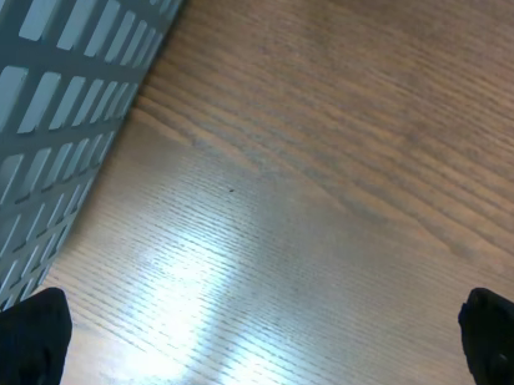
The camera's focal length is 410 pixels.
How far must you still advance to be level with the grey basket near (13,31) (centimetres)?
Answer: Approximately 5.9 cm.
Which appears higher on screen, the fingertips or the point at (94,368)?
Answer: In the photo, the fingertips appear higher than the point at (94,368).
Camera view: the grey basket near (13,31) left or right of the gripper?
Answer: Left, no doubt.
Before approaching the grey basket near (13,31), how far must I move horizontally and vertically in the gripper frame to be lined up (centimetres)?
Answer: Shift 7.6 cm left and 5.6 cm up.
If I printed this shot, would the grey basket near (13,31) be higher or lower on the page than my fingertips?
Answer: The grey basket near (13,31) is higher in the shot.
